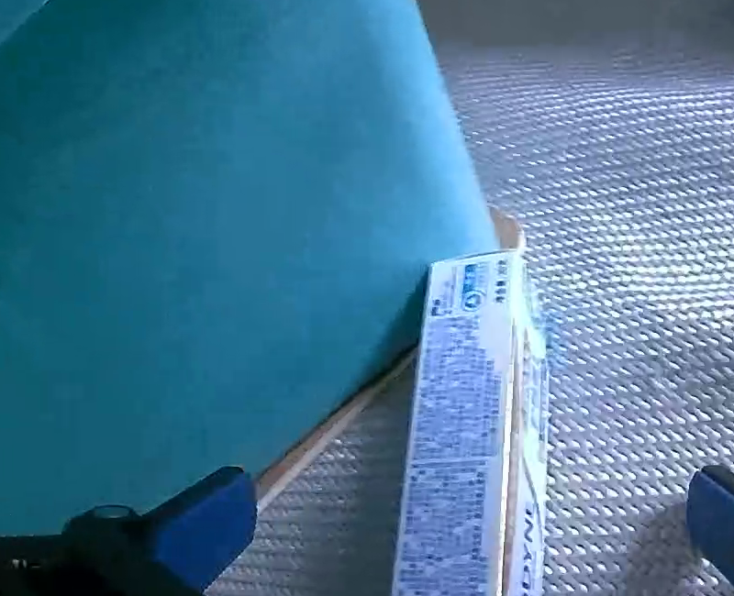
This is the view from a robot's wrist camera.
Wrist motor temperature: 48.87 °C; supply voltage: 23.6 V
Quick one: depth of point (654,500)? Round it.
approximately 14 cm
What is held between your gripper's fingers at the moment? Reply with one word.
Nothing
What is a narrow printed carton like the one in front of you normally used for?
It is normally used to package and protect a product.
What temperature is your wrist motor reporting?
48.87 °C
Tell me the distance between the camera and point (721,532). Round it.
approximately 11 cm
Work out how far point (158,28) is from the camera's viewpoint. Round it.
approximately 10 cm
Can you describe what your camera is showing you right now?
A large, smooth teal object fills the left side of the view, with a thin brownish edge showing beneath it. A narrow printed carton stands out near the lower middle, resting on a shiny silver surface with a repeating textured pattern. Dark gripper fingers with blue pads show at the lower left and right edges.
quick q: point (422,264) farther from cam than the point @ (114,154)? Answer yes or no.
yes
